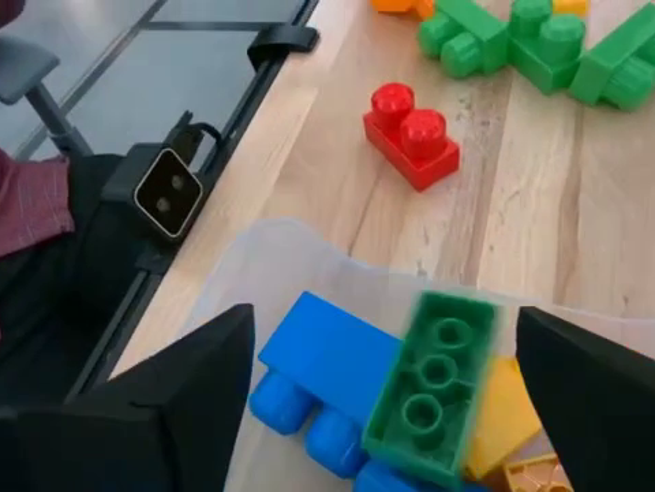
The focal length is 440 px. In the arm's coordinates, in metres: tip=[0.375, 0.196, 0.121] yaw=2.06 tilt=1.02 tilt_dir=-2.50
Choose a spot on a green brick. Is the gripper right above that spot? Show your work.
Green brick: pixel (419, 428)
Spot straight below the gripper: (413, 393)
Error right in the picture ≈ 0.001 m
Error up in the picture ≈ -0.011 m
Picture right, in the arm's axes = (cos(yaw), sin(yaw)) = (cos(2.06), sin(2.06)) = (-0.470, 0.883)
Picture up, in the arm's axes = (-sin(yaw), cos(yaw)) = (-0.883, -0.470)
Move = error right × picture right + error up × picture up = 0.001 × (-0.470, 0.883) + (-0.011) × (-0.883, -0.470) = (0.009, 0.006) m
Target = tip + move = (0.375, 0.196) + (0.009, 0.006) = (0.384, 0.202) m
Distance to move = √(0.009² + 0.006²) = 0.011 m
Lined up (within 0.02 m)? 0.011 < 0.02, so yes
